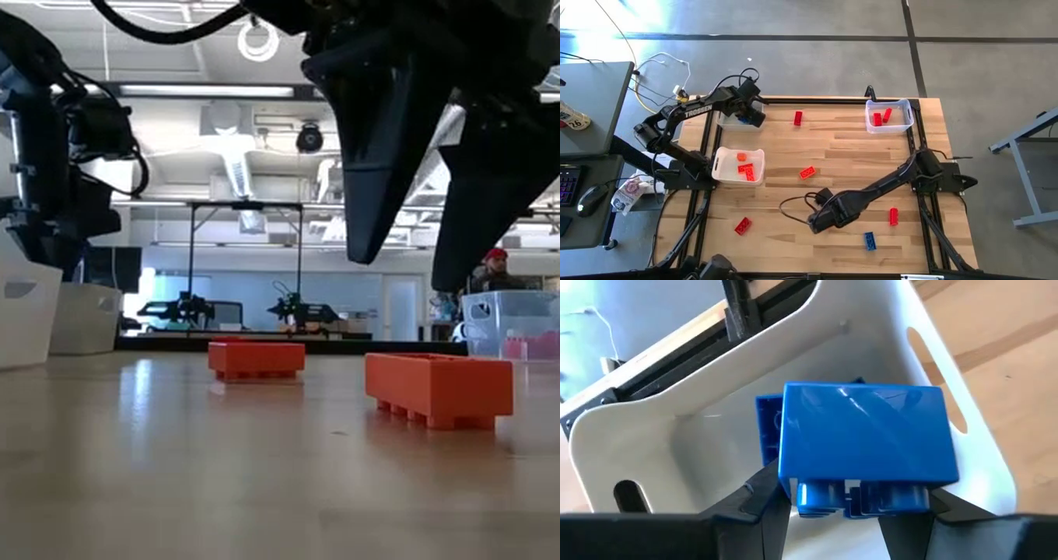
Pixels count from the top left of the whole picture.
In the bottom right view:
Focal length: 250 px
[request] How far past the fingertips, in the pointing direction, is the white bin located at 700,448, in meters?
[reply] Looking down the gripper's axis, the fingertips are behind the white bin located at 700,448 by 0.10m.
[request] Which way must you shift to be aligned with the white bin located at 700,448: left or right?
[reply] The lateral correction needed for the white bin located at 700,448 is to the left.
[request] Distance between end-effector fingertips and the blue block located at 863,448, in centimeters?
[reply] The distance separating the blue block located at 863,448 from the fingertips is 5cm.
